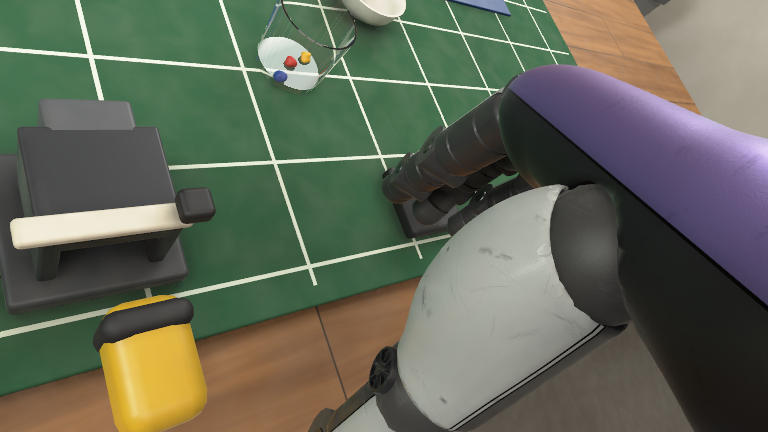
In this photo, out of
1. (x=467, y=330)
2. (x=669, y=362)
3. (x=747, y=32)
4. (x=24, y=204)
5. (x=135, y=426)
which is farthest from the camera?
(x=747, y=32)

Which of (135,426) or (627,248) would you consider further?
(135,426)

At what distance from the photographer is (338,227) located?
52.3cm

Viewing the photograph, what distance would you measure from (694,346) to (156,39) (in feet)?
1.765

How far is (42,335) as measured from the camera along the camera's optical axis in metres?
0.337

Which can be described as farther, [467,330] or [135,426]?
[135,426]

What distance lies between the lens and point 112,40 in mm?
462

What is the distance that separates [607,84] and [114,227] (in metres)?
0.255

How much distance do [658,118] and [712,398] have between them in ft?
0.232

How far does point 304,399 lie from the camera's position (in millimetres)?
434

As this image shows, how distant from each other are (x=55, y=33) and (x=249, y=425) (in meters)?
0.390

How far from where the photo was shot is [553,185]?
0.137 meters

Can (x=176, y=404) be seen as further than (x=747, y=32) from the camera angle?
No

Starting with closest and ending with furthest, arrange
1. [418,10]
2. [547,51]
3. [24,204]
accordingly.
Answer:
[24,204] → [418,10] → [547,51]

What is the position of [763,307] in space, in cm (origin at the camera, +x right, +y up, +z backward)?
(6.3, -1.5, -7.9)

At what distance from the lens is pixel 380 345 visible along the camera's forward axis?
0.504 metres

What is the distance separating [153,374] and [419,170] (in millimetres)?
189

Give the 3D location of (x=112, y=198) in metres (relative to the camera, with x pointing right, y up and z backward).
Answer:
(-0.178, 0.011, -0.312)

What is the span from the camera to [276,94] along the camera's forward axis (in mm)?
551

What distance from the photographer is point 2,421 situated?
1.033 feet

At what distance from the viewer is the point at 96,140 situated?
12.66 inches

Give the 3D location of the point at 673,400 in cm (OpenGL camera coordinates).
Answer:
(129.9, -82.8, -213.5)

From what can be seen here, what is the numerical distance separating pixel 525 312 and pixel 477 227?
2.8cm
